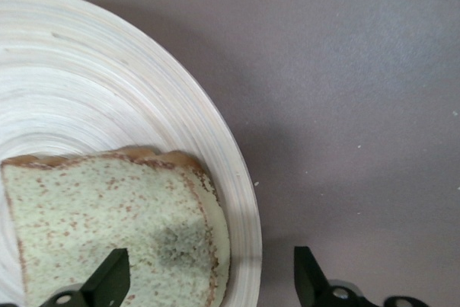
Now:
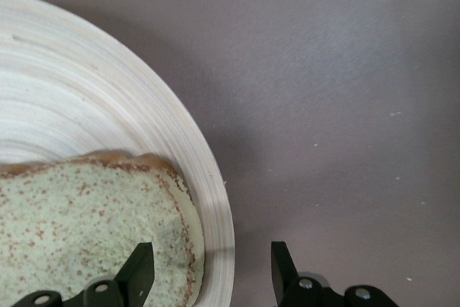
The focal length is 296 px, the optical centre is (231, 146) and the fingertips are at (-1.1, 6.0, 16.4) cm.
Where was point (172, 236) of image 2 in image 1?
[195, 238]
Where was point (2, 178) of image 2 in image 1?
[42, 169]
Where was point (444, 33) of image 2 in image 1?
out of view
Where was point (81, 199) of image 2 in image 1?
[110, 193]
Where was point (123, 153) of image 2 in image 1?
[152, 149]
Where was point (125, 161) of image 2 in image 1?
[151, 157]
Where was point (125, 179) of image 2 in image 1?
[151, 176]
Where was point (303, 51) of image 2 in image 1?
[347, 42]
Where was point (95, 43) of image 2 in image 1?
[125, 38]
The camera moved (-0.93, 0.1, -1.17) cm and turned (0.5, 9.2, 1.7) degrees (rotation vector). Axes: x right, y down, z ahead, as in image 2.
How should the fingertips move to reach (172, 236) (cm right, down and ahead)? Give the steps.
Match in image 1: (195, 238)
Lens distortion: small
Corrected for the turn = (195, 238) rotated by (-0.5, -9.2, -1.7) degrees = (148, 246)
Parallax in x = 148 - 172 = -24 px
Pixels from centre = 148 - 231 = -83 px
Depth = (focal length * move right - pixels from centre * move ahead) / parallax = (296 * (-0.93) - (-83) * (-1.17)) / (-24) = (-275.28 - 97.11) / (-24) = -372.39 / (-24) = 15.5 cm
Right of the camera = (x - centre x) * depth / focal length = (172 - 231) * 15.5 / 296 = -3.1 cm
Down from the camera = (y - centre y) * depth / focal length = (236 - 146) * 15.5 / 296 = 4.7 cm
Offset = (right, down, depth) - fingertips = (-3.1, 4.7, 15.5) - (-1.1, 6.0, 16.4) = (-2.0, -1.3, -0.9) cm
Between the fingers? maybe
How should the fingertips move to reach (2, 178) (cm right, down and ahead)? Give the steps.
Match in image 1: (42, 169)
Lens distortion: small
Corrected for the turn = (42, 169) rotated by (-0.5, -9.2, -1.7) degrees = (-33, 182)
Parallax in x = -33 - 2 = -35 px
Pixels from centre = -33 - 231 = -264 px
Depth = (focal length * move right - pixels from centre * move ahead) / parallax = (296 * (-0.93) - (-264) * (-1.17)) / (-35) = (-275.28 - 308.88) / (-35) = -584.16 / (-35) = 16.7 cm
Right of the camera: about -13.1 cm
Down from the camera: about 1.8 cm
Offset = (right, down, depth) - fingertips = (-13.1, 1.8, 16.7) - (-1.1, 6.0, 16.4) = (-12.0, -4.2, 0.3) cm
Between the fingers? no
